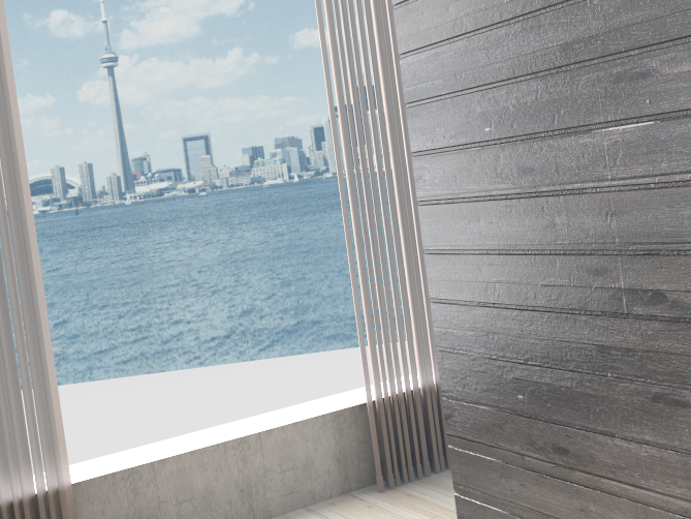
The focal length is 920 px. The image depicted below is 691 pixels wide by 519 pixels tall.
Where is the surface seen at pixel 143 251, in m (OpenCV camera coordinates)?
(-7.01, -0.27, 31.48)

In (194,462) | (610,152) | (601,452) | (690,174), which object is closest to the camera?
(690,174)

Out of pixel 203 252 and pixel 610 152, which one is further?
pixel 203 252

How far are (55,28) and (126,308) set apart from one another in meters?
9.94

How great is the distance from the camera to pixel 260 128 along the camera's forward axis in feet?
102

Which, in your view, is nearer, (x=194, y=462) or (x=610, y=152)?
(x=610, y=152)

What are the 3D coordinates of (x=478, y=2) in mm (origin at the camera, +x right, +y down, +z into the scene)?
(299, -577, 2044)

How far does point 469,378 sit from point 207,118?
29.7m

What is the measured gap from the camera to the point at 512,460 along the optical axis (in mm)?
2205

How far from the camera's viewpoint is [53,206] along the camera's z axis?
3123 cm

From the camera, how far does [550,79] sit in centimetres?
190

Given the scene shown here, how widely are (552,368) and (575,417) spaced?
11 centimetres

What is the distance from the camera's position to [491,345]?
220 cm

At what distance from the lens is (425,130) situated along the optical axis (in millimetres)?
2285

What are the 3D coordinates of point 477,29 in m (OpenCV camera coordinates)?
(0.30, -0.52, 2.06)

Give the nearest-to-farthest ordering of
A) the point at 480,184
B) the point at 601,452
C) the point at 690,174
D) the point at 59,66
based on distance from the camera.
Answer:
1. the point at 690,174
2. the point at 601,452
3. the point at 480,184
4. the point at 59,66

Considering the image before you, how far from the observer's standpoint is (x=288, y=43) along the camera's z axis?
31.0 meters

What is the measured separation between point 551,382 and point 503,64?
0.71m

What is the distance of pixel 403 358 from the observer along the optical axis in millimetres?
2906

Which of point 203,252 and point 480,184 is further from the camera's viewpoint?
point 203,252

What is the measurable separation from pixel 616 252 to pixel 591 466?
1.56ft

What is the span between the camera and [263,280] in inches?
1247

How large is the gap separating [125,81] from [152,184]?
366cm
